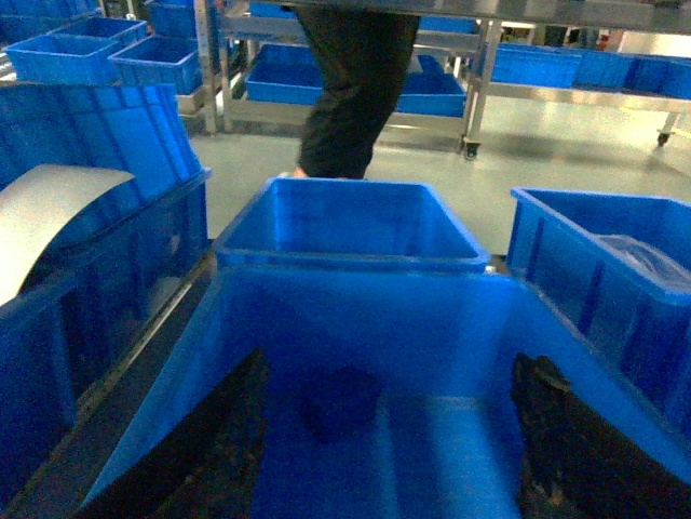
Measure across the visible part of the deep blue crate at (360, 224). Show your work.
Actual size: about 31.9 cm
Endpoints: (233, 222), (465, 227)
Size in pixels = sqrt((465 - 233)^2 + (227 - 222)^2) = 232 px
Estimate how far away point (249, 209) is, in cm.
65.5
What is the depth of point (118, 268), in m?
0.530
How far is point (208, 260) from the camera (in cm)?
83.6
